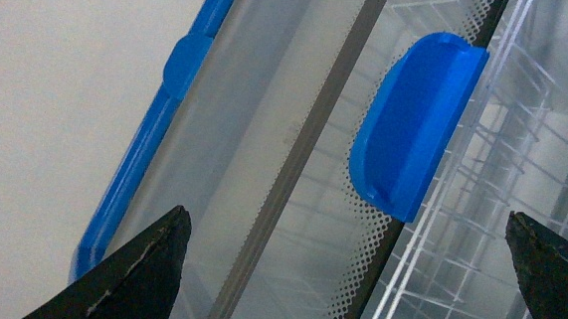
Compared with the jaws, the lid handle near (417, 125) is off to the right.
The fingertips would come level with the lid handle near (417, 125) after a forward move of 7.3 centimeters.
